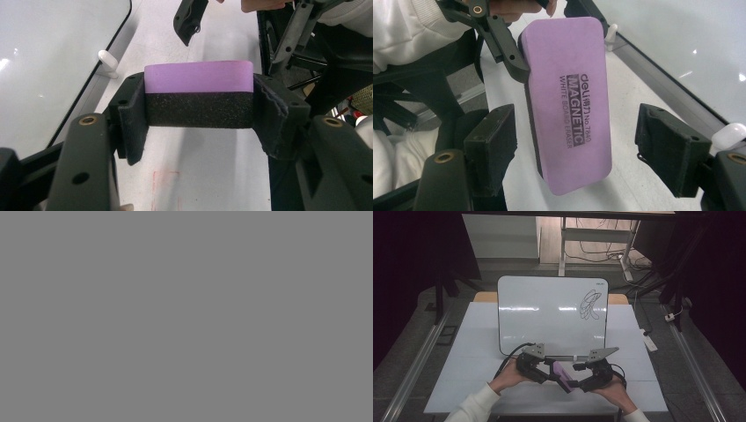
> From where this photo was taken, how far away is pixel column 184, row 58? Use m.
0.259 m
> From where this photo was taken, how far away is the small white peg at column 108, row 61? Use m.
0.194 m
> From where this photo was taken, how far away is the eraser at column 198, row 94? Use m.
0.096 m
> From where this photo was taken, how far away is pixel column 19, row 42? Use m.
0.136 m
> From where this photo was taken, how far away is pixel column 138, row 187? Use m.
0.166 m
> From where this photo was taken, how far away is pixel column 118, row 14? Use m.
0.224 m
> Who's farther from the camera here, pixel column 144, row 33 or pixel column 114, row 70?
Pixel column 144, row 33
